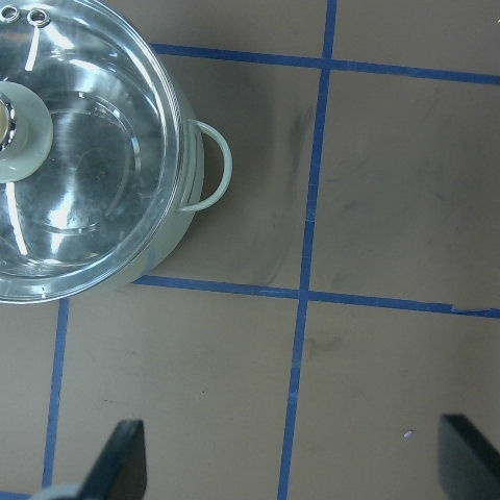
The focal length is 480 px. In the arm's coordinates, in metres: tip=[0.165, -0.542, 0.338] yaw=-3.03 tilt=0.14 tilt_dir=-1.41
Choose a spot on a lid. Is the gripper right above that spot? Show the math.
Lid: at (49, 127)
Where the gripper would land: (268, 321)
Offset right in the image ≈ -0.150 m
Offset up in the image ≈ 0.153 m
Image right, in the arm's axes = (cos(yaw), sin(yaw)) = (cos(-3.03), sin(-3.03)) = (-0.994, -0.111)
Image up, in the arm's axes = (-sin(yaw), cos(yaw)) = (0.111, -0.994)
Move = offset right × image right + offset up × image up = -0.150 × (-0.994, -0.111) + 0.153 × (0.111, -0.994) = (0.166, -0.135) m
Target = tip + move = (0.165, -0.542) + (0.166, -0.135) = (0.331, -0.677) m
Length of the move = √(0.166² + (-0.135)²) = 0.214 m
Lined up (within 0.02 m)? 0.214 ≥ 0.02, so no
